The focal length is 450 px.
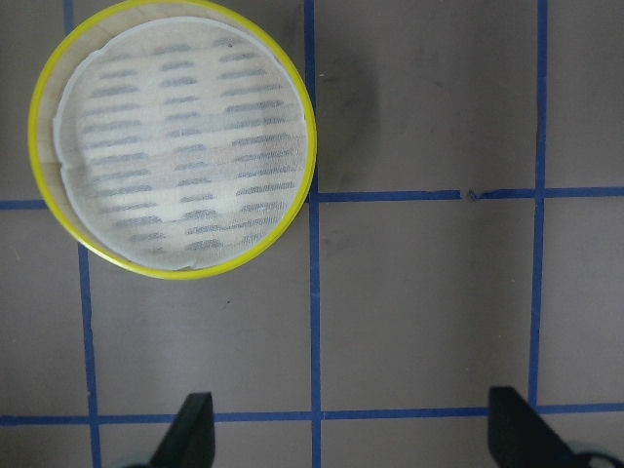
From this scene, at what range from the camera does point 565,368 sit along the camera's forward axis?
49.4 cm

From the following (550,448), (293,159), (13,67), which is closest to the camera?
(550,448)

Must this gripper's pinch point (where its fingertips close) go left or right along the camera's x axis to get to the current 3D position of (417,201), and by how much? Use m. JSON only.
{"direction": "right", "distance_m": 0.094}

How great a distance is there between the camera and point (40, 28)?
45.3cm

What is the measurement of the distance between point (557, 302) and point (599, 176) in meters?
0.14

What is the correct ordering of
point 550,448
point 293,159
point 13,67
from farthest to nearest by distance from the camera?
point 13,67 > point 293,159 > point 550,448

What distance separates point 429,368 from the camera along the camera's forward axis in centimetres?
49.2

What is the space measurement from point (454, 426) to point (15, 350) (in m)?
0.49

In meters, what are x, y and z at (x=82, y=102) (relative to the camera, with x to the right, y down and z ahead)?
(-0.195, -0.106, 0.371)

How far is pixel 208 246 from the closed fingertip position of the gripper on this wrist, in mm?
253

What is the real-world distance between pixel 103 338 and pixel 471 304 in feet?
1.30

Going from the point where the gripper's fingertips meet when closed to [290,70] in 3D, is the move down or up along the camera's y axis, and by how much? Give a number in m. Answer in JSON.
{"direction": "up", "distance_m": 0.180}

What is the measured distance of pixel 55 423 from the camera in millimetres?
493

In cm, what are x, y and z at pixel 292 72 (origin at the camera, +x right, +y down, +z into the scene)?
(-1.9, -11.8, 33.5)

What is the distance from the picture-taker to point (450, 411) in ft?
1.63

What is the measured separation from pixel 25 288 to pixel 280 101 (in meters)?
0.34

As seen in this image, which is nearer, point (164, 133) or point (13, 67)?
point (164, 133)

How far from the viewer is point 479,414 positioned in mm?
497

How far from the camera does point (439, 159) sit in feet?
1.54

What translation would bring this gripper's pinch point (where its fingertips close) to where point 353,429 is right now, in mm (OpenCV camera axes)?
(28, 159, 338)

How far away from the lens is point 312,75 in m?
0.46

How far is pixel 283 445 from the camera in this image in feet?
1.64

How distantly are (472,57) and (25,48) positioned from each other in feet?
1.49

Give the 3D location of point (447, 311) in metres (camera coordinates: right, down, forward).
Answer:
(0.139, 0.087, 0.486)

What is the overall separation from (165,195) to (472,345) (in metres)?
0.35

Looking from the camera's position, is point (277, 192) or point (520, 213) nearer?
point (277, 192)

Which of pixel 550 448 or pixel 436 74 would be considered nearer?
pixel 550 448
